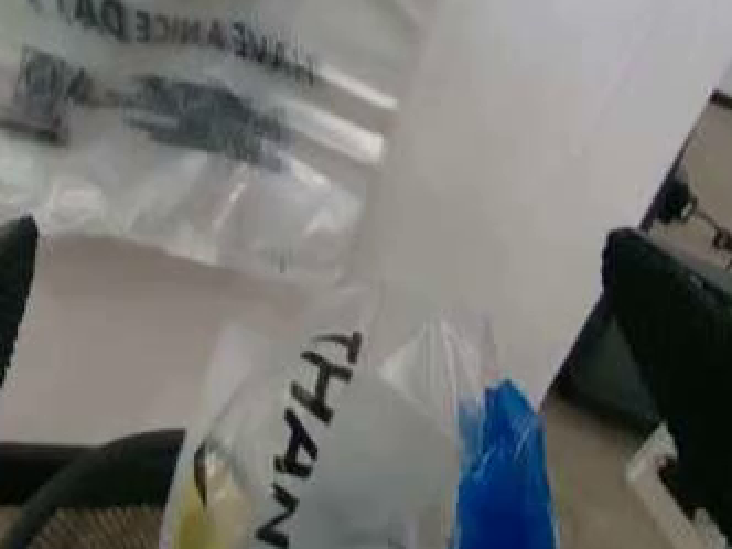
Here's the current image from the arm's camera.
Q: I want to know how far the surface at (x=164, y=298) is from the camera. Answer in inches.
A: 21.4 in
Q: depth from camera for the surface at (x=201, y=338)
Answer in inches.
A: 22.7 in
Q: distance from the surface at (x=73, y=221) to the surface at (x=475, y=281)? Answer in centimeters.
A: 39.0 cm
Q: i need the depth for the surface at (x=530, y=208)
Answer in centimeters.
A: 68.5 cm
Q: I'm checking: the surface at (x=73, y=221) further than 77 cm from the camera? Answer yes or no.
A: no
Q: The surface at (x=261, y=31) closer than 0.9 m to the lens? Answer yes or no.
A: yes
